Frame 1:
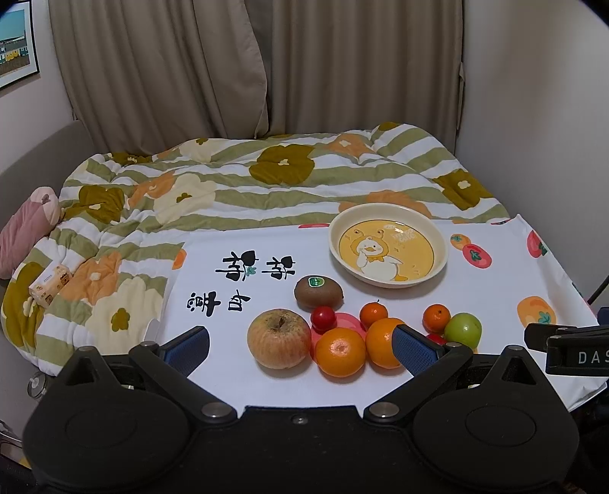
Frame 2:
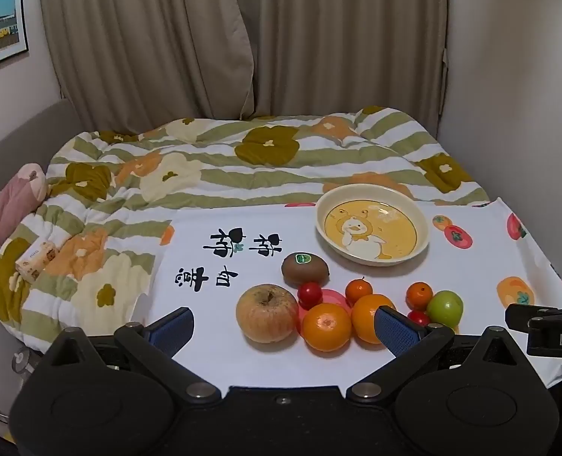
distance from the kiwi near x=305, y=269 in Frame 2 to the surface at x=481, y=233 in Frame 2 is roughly 37.2 centimetres
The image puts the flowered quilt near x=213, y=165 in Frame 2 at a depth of 100.5 centimetres.
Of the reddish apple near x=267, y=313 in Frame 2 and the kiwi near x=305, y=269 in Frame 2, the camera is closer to the reddish apple.
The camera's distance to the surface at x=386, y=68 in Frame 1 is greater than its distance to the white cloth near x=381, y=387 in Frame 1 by 81.7 centimetres.
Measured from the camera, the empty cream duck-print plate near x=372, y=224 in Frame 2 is 47.2 centimetres away.
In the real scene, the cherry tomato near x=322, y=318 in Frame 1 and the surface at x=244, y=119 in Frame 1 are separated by 116.8 centimetres, point to point.
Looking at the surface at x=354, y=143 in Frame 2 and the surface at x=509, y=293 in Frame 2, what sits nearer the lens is the surface at x=509, y=293 in Frame 2.
